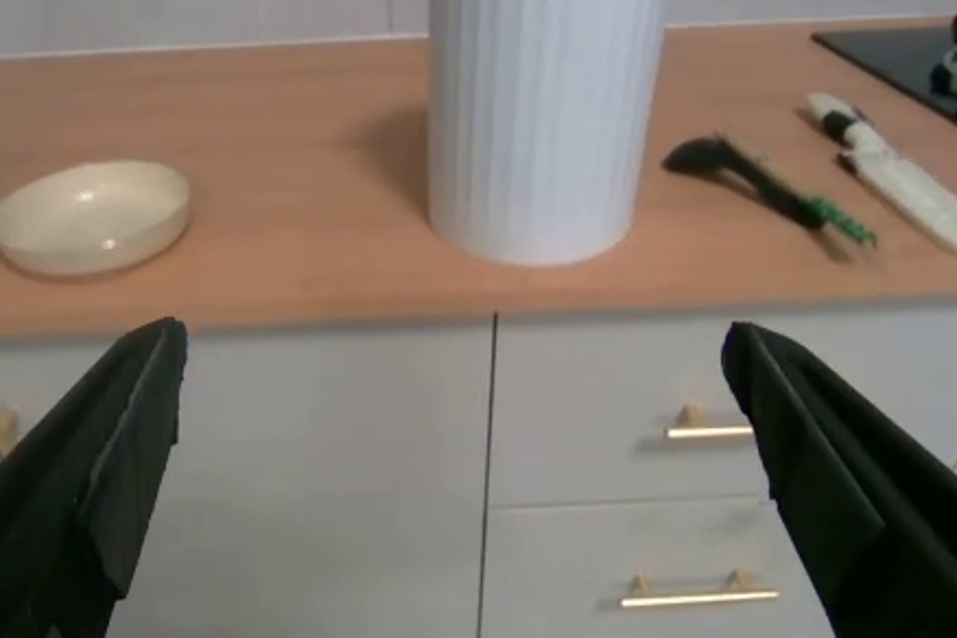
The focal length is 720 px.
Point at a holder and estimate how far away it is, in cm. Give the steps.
Position in the image: (542, 103)
Edge pixels: (429, 117), (650, 117)
Size in the image = 650 - 429 = 221 px
Actual size ≈ 13.1 cm
Distance = focal length × actual size / size in the image = 720 × 13.1 / 221 = 42.7 cm
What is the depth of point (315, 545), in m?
0.638
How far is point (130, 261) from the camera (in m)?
0.456
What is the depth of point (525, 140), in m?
0.403
